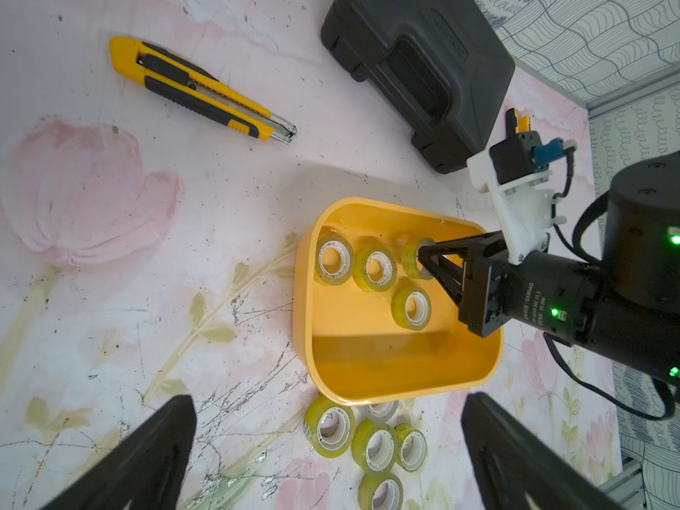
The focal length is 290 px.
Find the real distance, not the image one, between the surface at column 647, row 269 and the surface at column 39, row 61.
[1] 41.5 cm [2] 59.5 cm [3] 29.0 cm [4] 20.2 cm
[1] 41.5 cm

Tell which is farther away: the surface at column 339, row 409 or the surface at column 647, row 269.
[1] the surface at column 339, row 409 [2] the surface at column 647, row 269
[1] the surface at column 339, row 409

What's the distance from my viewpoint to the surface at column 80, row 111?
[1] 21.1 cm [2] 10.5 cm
[1] 21.1 cm

